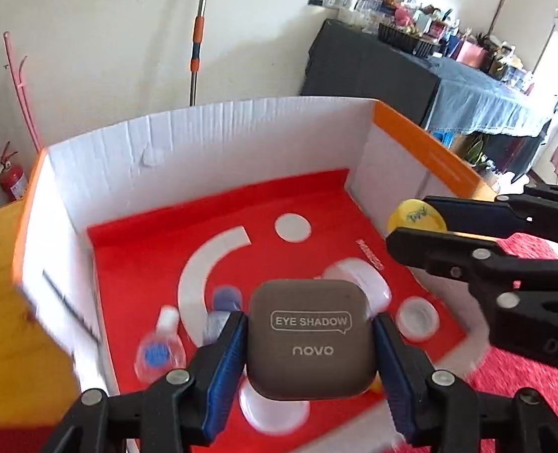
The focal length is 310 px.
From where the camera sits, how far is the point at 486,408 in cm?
5.6

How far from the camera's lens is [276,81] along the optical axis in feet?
4.272

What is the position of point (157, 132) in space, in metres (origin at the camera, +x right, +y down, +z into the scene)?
(-0.091, -0.069, 0.208)

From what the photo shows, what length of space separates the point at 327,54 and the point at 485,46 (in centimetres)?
121.7

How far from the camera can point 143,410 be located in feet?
0.208

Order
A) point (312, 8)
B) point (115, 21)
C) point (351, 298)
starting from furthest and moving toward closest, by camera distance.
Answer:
point (312, 8) > point (115, 21) > point (351, 298)

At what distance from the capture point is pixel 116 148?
0.198 metres

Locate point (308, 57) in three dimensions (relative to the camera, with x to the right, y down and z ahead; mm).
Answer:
(119, -796, 1290)

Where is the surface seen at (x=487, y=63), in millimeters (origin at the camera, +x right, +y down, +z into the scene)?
(1315, -1095, 1458)

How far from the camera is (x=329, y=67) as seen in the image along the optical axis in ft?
4.198

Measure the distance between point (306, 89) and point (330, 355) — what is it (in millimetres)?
1565

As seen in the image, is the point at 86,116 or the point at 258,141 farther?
the point at 86,116

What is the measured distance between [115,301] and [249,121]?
0.177m

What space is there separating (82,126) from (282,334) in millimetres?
1301

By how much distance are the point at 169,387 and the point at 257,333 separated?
0.041 meters

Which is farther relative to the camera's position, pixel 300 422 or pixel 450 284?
pixel 450 284

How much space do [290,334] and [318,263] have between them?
160 millimetres

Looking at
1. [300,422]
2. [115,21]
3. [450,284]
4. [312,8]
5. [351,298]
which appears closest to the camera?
[351,298]

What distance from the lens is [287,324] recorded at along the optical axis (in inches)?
4.23

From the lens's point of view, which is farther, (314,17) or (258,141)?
(314,17)

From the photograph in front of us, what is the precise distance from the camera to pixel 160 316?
20.4 cm

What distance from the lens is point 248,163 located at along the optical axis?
0.863 feet

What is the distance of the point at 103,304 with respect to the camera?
8.23 inches
